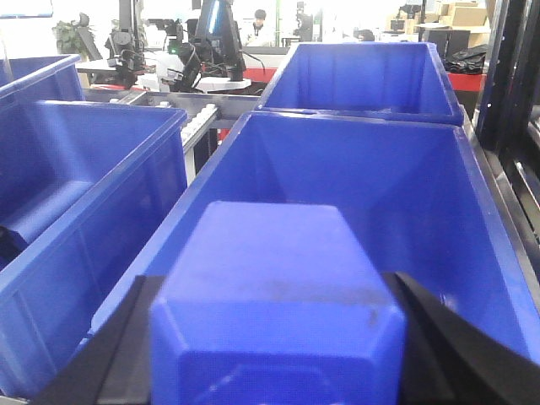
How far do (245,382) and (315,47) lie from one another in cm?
110.6

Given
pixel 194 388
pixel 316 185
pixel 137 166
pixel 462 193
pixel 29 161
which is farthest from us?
pixel 29 161

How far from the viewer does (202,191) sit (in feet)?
1.671

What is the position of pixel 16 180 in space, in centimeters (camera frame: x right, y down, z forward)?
(-48.0, -1.3, 79.8)

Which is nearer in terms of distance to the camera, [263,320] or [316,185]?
[263,320]

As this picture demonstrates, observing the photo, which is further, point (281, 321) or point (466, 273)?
point (466, 273)

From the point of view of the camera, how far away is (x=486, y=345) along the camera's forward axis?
78 mm

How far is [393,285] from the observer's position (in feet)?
0.343

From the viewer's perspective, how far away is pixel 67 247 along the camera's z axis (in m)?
0.469

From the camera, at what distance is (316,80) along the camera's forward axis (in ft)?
3.674

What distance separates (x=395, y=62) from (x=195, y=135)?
0.539 m

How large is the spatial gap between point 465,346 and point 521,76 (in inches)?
38.69

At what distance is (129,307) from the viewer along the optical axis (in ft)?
0.302

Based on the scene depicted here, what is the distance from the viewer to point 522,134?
0.938m

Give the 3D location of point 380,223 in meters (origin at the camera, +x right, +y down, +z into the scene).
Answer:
(0.188, 0.060, 0.710)

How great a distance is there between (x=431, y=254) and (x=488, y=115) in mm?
467

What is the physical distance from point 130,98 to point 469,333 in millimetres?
1143

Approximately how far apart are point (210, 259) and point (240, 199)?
1.883ft

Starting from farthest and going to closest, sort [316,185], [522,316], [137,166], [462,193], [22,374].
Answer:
[316,185] > [137,166] > [462,193] > [22,374] > [522,316]

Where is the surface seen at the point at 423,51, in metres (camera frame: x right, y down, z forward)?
(0.378, -0.339, 1.042)

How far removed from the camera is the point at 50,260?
444 mm

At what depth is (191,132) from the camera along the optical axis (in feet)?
3.190

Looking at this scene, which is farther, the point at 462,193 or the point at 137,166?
the point at 137,166
